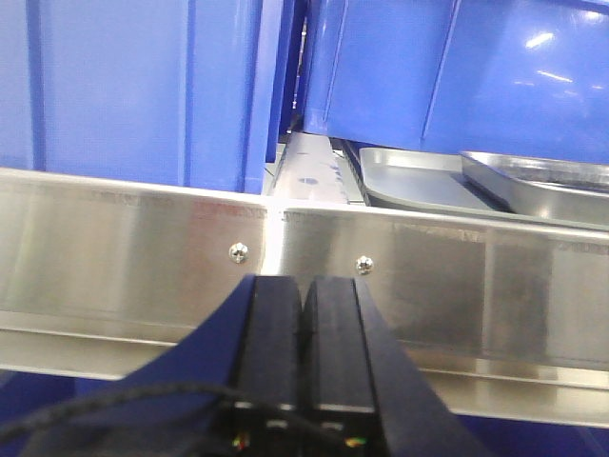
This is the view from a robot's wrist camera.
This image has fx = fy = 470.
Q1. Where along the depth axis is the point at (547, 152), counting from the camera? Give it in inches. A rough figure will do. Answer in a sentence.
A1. The point at (547, 152) sits 20 inches from the camera.

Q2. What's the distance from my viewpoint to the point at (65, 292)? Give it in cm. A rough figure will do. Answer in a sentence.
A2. The camera is separated from the point at (65, 292) by 23 centimeters.

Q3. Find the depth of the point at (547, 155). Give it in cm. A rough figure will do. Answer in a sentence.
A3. From the viewpoint of this photo, the point at (547, 155) is 51 centimeters away.

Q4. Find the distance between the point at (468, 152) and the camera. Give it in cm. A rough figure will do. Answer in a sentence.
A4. Relative to the camera, the point at (468, 152) sits at a depth of 42 centimeters.

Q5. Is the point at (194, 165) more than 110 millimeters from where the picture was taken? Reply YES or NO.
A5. YES

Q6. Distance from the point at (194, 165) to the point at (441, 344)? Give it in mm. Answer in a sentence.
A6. Between the point at (441, 344) and the point at (194, 165), the distance is 153 millimeters.

